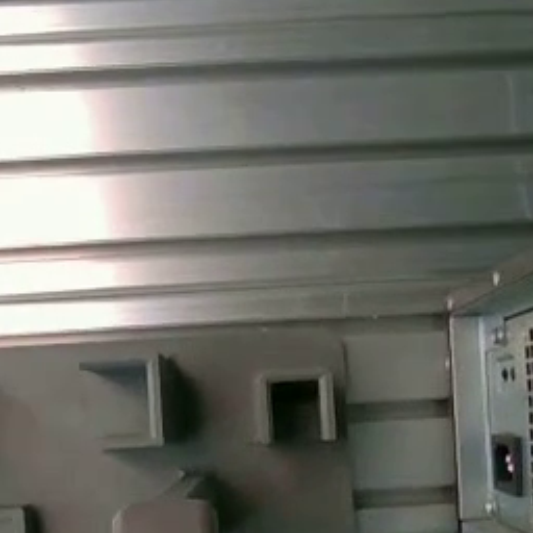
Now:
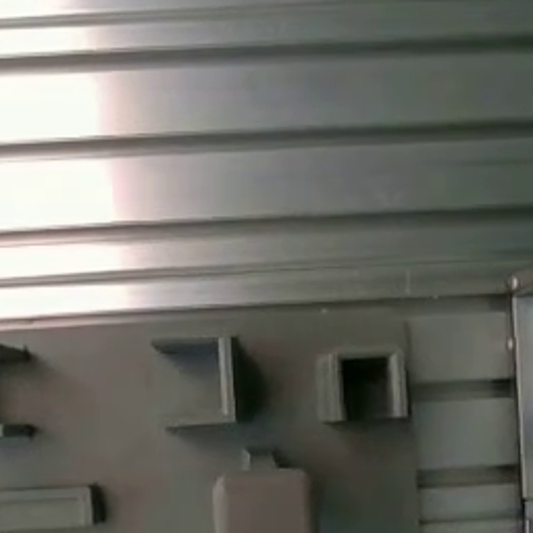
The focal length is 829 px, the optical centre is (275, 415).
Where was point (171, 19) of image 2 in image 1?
[109, 39]
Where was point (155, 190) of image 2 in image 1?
[95, 210]
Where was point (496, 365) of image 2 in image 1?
[436, 385]
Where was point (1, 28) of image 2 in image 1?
out of view
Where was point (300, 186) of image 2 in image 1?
[238, 206]
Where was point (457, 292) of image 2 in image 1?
[395, 312]
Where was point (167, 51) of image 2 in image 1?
[105, 70]
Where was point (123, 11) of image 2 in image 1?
[61, 31]
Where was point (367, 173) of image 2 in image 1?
[305, 193]
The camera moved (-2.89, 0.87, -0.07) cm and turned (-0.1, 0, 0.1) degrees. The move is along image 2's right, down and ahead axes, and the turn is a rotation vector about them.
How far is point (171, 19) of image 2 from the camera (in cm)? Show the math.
Match in image 1: (109, 39)
Lens distortion: small
Without the rotation = (109, 39) rotated by (0.1, 0, -0.1) degrees = (108, 38)
Disparity in x = 108 − 171 = -63 px
Pixels from centre = 108 − 275 = -167 px
Depth = (focal length × move right − pixels from centre × move ahead) ÷ disparity = (829 × (-2.89) − (-167) × (-0.07)) ÷ (-63) = (-2395.81 − 11.69) ÷ (-63) = -2407.5 ÷ (-63) = 38.2 cm
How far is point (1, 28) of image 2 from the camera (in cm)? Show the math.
Match in image 1: out of view, so can't triangulate
Estimated depth ≈ 37.6 cm
